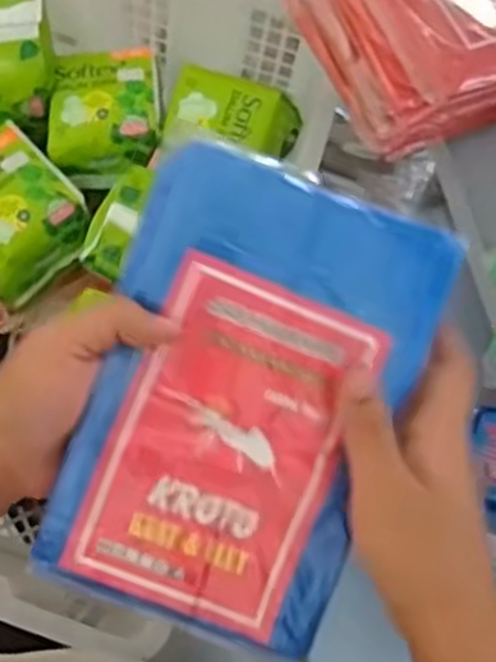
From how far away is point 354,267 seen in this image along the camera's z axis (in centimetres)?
39.5

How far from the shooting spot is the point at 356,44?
1.708 feet

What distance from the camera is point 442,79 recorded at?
50.4 centimetres

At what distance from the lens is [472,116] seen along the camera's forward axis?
56.7 centimetres

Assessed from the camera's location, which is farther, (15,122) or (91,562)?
(15,122)

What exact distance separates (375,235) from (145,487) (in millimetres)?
152

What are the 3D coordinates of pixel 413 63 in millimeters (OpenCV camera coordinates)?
(95, -154, 506)

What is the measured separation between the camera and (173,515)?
0.383m

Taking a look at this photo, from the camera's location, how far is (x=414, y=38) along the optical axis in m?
0.508

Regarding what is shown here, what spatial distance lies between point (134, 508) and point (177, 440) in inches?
1.36

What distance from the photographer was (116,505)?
1.239 ft

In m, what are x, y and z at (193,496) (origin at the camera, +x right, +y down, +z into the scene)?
(-0.024, 0.073, 0.385)

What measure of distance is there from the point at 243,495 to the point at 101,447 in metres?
0.066

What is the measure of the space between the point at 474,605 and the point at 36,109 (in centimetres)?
51.1

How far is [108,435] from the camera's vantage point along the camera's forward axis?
14.94 inches

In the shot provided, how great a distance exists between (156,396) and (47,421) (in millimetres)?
48

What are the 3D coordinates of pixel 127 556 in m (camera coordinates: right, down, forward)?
(-0.053, 0.098, 0.378)

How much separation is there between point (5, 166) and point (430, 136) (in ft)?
1.061

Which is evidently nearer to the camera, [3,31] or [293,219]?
[293,219]

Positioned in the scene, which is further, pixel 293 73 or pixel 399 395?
pixel 293 73

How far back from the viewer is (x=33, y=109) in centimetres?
69.3
